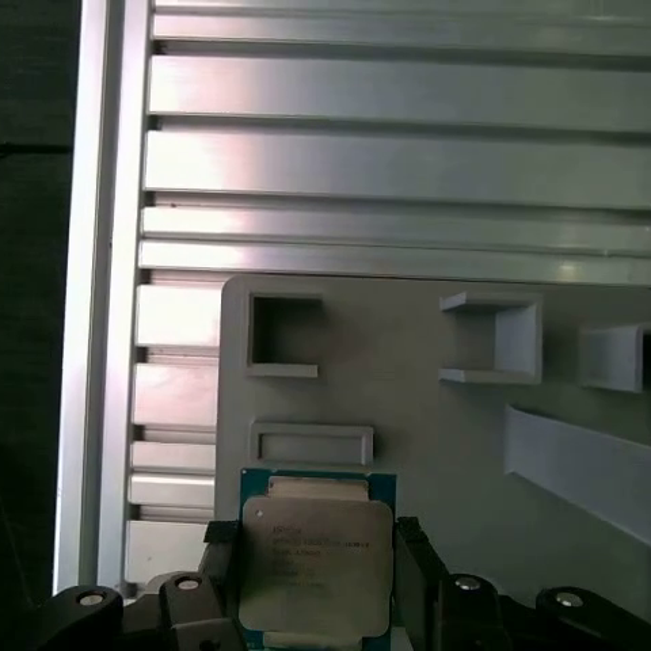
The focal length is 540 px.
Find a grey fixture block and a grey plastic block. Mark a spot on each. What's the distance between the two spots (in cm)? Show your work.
Grey fixture block: pixel (275, 441), depth: about 25.4 cm
Grey plastic block: pixel (636, 358), depth: about 22.3 cm
Offset in the image plane: about 15.6 cm
Depth offset = 25.4 - 22.3 = 3.1 cm
Distance = sqrt(offset in the image plane^2 + depth offset^2) = sqrt(15.6^2 + 3.1^2) = 15.9 cm
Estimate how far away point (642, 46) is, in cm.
27.2
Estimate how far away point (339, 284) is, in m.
0.266
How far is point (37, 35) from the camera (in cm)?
115.7
